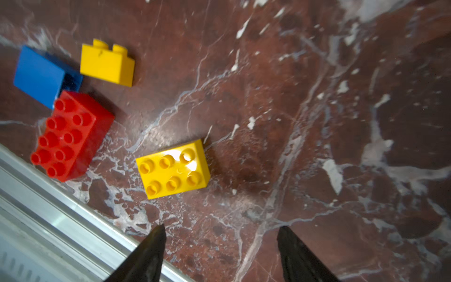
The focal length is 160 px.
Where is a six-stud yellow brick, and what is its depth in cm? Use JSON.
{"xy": [173, 170], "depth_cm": 11.6}
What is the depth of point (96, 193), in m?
0.151
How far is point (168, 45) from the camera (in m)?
0.122
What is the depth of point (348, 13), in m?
0.105
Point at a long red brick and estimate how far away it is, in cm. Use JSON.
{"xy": [70, 135], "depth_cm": 12.3}
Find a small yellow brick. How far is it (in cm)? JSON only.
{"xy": [107, 64], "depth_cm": 11.4}
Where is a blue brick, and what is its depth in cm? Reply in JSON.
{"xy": [39, 74], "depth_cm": 12.2}
